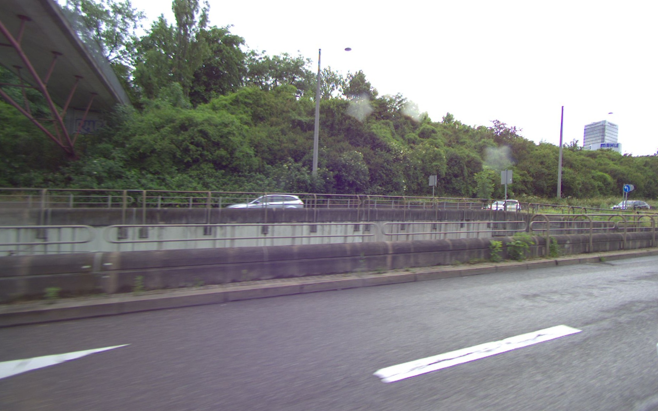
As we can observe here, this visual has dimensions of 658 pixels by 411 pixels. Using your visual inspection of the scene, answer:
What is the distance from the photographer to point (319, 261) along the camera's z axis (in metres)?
7.04

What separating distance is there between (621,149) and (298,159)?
63.1 m

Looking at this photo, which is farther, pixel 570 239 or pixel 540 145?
pixel 540 145

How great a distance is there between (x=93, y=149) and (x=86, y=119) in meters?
5.33

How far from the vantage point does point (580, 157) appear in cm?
5370

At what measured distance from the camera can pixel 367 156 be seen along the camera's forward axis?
2960cm

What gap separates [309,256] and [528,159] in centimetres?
4440

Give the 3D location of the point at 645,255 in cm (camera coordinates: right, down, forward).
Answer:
(1041, 157, 1133)

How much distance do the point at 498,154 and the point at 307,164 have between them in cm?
2659

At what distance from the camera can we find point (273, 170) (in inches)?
993

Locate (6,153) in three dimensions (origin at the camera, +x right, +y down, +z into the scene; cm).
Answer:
(-1814, -282, 2001)

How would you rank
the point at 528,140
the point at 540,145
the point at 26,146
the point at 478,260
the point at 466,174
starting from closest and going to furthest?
the point at 478,260 → the point at 26,146 → the point at 466,174 → the point at 540,145 → the point at 528,140

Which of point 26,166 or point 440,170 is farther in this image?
point 440,170

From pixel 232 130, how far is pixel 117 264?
65.2ft

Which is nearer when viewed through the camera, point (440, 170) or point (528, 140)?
point (440, 170)

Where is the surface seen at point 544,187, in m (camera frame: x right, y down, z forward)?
(25.99, -2.05, 41.60)

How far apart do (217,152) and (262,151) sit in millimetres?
3745

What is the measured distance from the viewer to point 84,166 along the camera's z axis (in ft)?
64.4

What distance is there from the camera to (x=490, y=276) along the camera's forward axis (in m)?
7.61

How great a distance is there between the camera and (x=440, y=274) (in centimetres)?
774

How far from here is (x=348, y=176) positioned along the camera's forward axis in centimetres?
2689

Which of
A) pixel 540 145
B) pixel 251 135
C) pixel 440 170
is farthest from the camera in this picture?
pixel 540 145

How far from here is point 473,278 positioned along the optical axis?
729 cm
